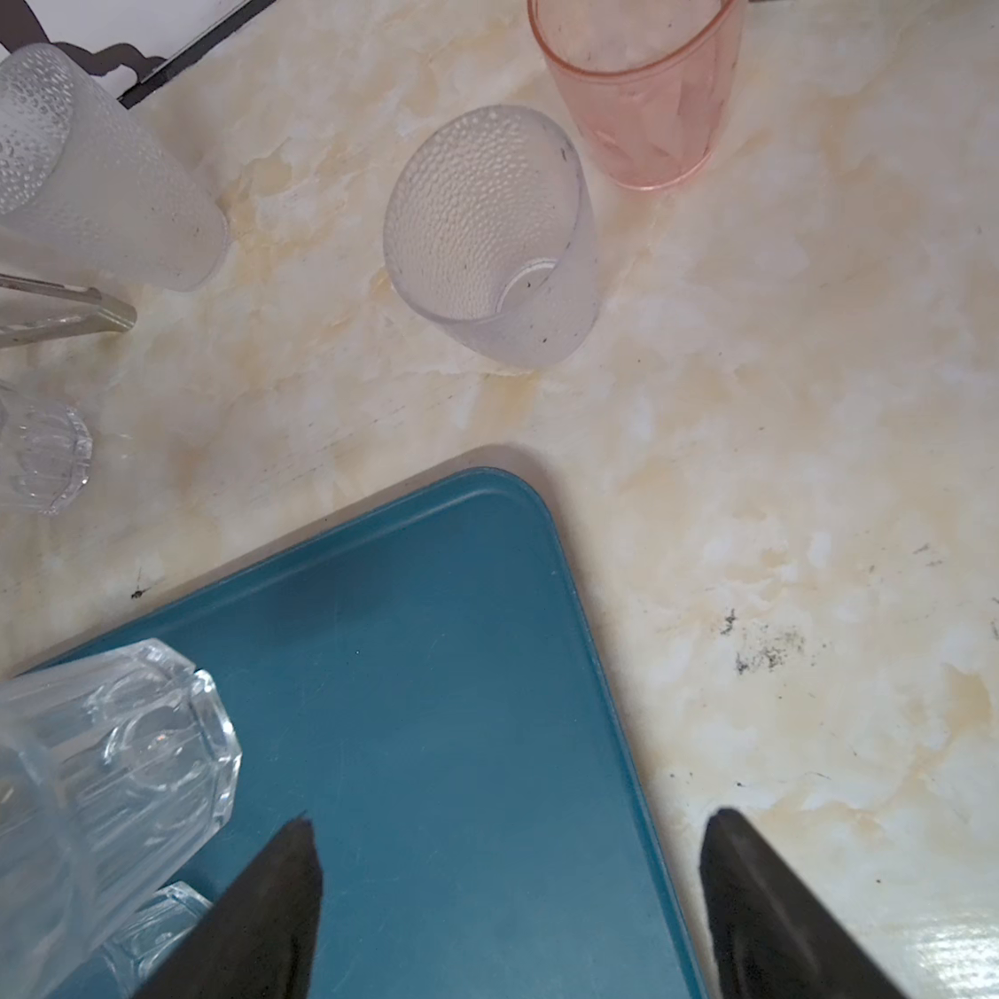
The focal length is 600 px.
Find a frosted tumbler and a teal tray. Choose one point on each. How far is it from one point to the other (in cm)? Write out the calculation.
Frosted tumbler: pixel (69, 175), depth ≈ 25.5 cm
Teal tray: pixel (401, 655), depth ≈ 27.9 cm
Difference in the image plane ≈ 24.0 cm
Depth difference = 27.9 - 25.5 = 2.4 cm
Total distance = sqrt(difference in the image plane^2 + depth difference^2) = sqrt(24.0^2 + 2.4^2) = 24.1 cm
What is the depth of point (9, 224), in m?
0.276
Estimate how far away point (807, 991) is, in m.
0.068
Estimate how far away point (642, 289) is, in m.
0.265
